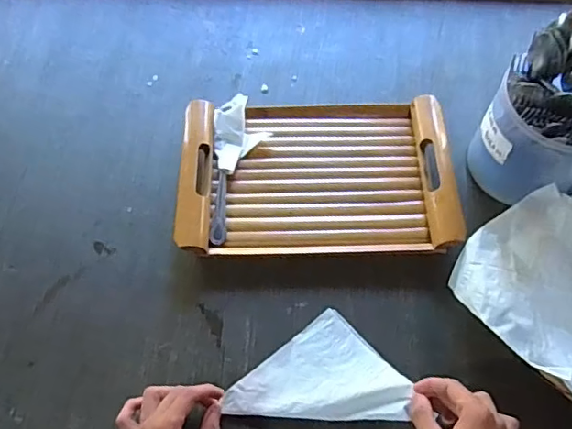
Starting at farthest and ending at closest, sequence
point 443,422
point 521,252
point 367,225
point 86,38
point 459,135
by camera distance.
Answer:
point 86,38 > point 459,135 > point 367,225 > point 521,252 > point 443,422

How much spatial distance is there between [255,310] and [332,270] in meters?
0.104

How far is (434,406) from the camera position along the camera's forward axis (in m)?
0.558

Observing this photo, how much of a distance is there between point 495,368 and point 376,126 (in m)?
0.346

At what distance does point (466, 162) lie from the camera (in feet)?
2.408

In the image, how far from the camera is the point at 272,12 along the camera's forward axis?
89.0 centimetres

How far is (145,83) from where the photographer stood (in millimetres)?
798

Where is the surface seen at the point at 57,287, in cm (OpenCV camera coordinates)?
(-28.0, 8.9, 63.6)

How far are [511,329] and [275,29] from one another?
0.569 metres

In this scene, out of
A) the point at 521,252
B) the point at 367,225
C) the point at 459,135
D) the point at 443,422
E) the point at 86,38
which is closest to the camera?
the point at 443,422

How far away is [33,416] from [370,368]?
371 mm

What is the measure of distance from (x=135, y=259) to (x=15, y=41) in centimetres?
45.3

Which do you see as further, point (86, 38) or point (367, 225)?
point (86, 38)

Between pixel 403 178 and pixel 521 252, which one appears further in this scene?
pixel 403 178

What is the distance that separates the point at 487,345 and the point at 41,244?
0.549 metres

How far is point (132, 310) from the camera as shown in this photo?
621 mm

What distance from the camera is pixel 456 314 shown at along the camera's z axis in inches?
24.72

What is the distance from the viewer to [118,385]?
57.5 cm

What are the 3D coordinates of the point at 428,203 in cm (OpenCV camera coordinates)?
(17.6, -1.4, 67.6)

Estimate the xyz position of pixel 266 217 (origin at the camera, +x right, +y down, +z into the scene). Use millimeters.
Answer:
(-26, 5, 679)

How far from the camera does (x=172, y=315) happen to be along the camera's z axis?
0.616 meters

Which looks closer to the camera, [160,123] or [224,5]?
[160,123]

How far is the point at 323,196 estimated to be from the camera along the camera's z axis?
70.8 cm
